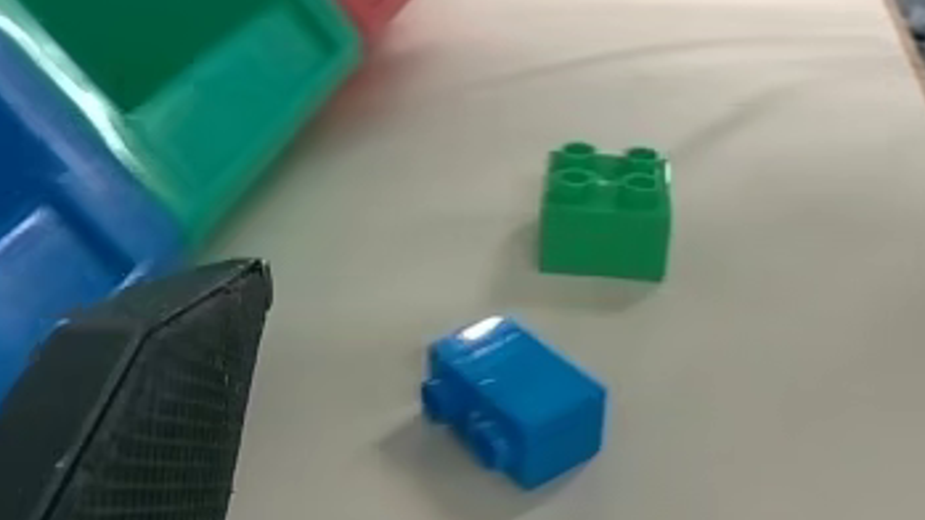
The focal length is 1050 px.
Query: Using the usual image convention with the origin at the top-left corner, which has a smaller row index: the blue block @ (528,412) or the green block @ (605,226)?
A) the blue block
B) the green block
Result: B) the green block
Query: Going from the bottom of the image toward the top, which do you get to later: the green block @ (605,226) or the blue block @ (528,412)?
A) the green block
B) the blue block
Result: A) the green block
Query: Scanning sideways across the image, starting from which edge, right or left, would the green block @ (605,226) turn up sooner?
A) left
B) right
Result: B) right
